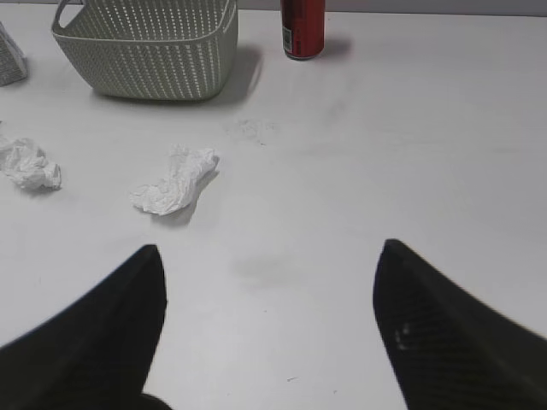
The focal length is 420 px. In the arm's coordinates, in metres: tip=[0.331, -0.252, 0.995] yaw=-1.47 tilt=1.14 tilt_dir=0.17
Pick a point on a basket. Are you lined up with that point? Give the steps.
Basket: at (150, 50)
Going straight down, the gripper lands: below the picture
Gap right in the picture ≈ -0.139 m
Gap up in the picture ≈ 0.346 m
Picture right, in the arm's axes = (cos(yaw), sin(yaw)) = (cos(-1.47), sin(-1.47)) = (0.101, -0.995)
Picture up, in the arm's axes = (-sin(yaw), cos(yaw)) = (0.995, 0.101)
Move = gap right × picture right + gap up × picture up = -0.139 × (0.101, -0.995) + 0.346 × (0.995, 0.101) = (0.330, 0.173) m
New position = tip + move = (0.331, -0.252) + (0.330, 0.173) = (0.661, -0.079) m
Distance to move = √(0.330² + 0.173²) = 0.373 m
Lined up (within 0.02 m)? 0.373 ≥ 0.02, so no
